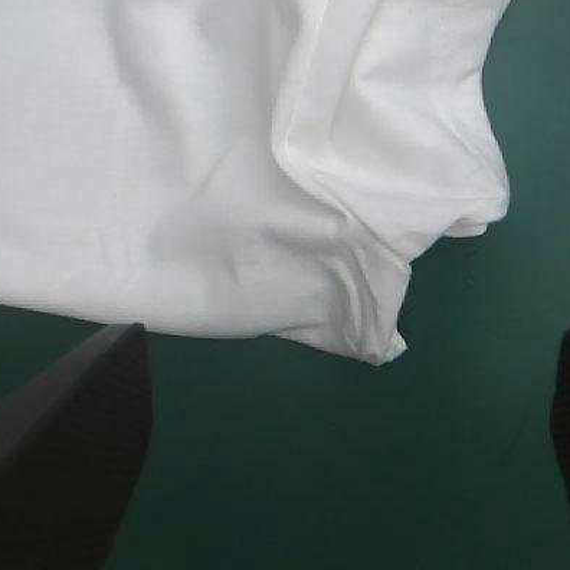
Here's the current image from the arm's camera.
What is the projected distance from the fingertips to the T-shirt at [184, 108] along the approach direction?
(A) 268 mm (B) 162 mm
(B) 162 mm

What vertical correction in the tool frame aligns the tool tip with the T-shirt at [184, 108] in mm?
7 mm up

Relative to my fingertips, how far to the side is the T-shirt at [184, 108]?
(A) 63 mm to the left (B) 63 mm to the right
(A) 63 mm to the left

